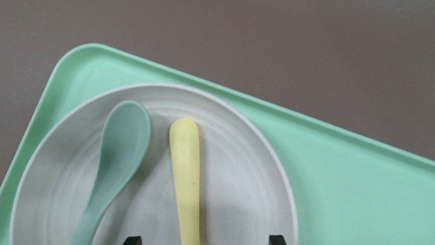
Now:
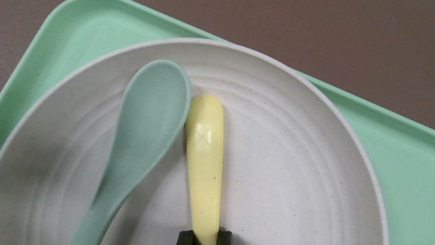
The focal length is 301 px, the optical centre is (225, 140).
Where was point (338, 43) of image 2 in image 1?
[281, 66]
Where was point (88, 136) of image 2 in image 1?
[84, 159]
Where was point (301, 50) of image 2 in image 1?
[250, 74]
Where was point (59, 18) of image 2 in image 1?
[61, 68]
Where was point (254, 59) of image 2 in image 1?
[196, 94]
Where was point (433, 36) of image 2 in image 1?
[366, 51]
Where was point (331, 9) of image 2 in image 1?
[275, 36]
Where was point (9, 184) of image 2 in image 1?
[31, 198]
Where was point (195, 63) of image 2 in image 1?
[156, 99]
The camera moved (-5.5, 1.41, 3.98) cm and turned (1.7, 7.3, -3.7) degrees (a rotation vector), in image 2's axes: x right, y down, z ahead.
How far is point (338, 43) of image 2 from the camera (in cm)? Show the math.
Same point in image 1: (281, 66)
Lens distortion: small
Without the rotation = (281, 66) rotated by (-1.7, -7.3, 3.7) degrees = (246, 79)
Parallax in x = 246 - 338 = -92 px
Pixels from centre = 246 - 225 = 21 px
Depth = (focal length · move right - pixels from centre · move ahead) / parallax = (301 · (-5.5) - 21 · 3.98) / (-92) = (-1655.5 - 83.58) / (-92) = -1739.08 / (-92) = 18.9 cm
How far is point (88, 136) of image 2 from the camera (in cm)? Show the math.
Same point in image 1: (84, 159)
Lens distortion: small
Without the rotation = (84, 159) rotated by (-1.7, -7.3, 3.7) degrees = (32, 159)
Parallax in x = 32 - 88 = -56 px
Pixels from centre = 32 - 225 = -193 px
Depth = (focal length · move right - pixels from centre · move ahead) / parallax = (301 · (-5.5) - (-193) · 3.98) / (-56) = (-1655.5 - (-768.14)) / (-56) = -887.36 / (-56) = 15.8 cm
